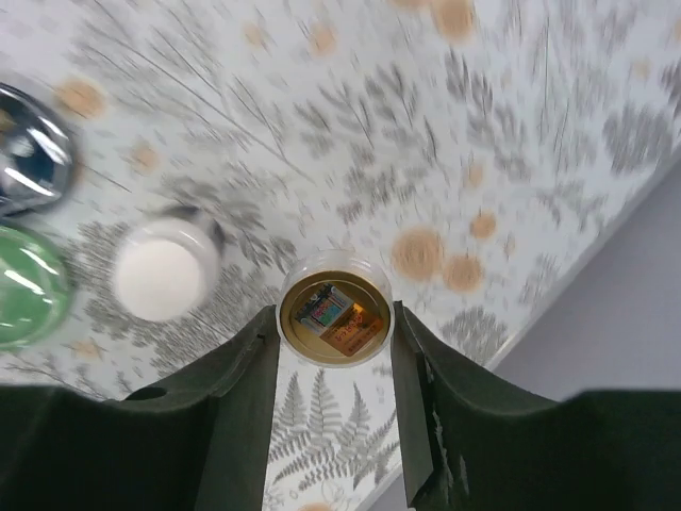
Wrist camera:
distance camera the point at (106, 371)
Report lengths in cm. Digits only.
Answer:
27.6
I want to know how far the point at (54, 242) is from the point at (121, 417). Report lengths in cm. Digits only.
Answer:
26.9
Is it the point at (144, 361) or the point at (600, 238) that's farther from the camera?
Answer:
point at (600, 238)
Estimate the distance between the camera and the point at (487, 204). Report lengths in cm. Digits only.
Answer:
30.8
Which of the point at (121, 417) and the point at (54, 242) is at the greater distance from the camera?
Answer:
point at (54, 242)
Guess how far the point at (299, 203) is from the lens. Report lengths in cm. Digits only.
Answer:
27.8
